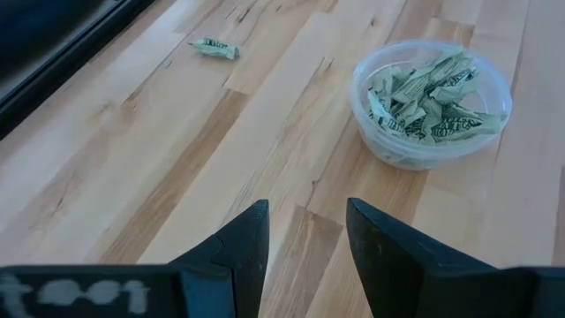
Question: Verify: the tabletop located at column 177, row 177 has smaller depth from the camera than the translucent whitish cup located at column 371, row 132.
Answer: no

Question: Verify: point column 486, row 165 has smaller depth from the camera than point column 374, row 34.
Answer: yes

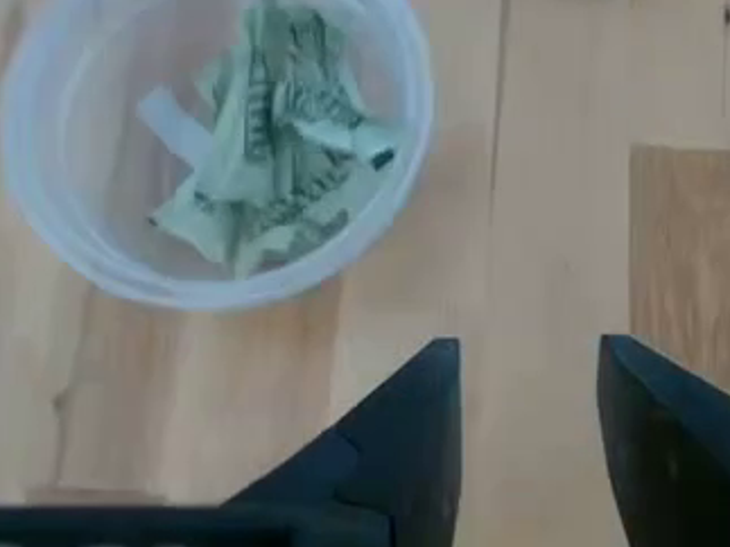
Question: Verify: the cup located at column 215, row 114 has smaller depth from the camera than point column 658, row 446.
Answer: no

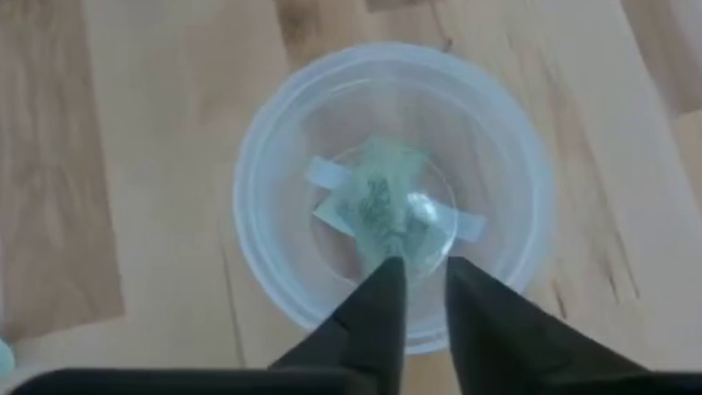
Question: Verify: the small round translucent plastic cup located at column 264, row 221 has smaller depth from the camera than point column 666, row 97.
Answer: yes

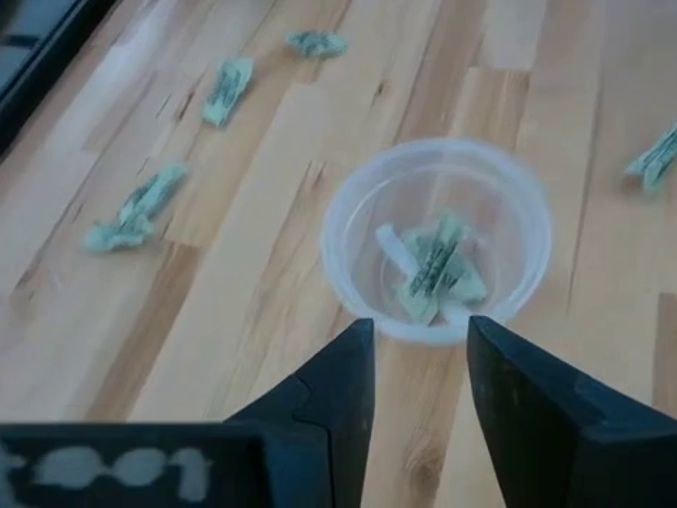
Question: Verify: point column 540, row 472 has smaller depth from the camera than point column 531, row 24.
Answer: yes

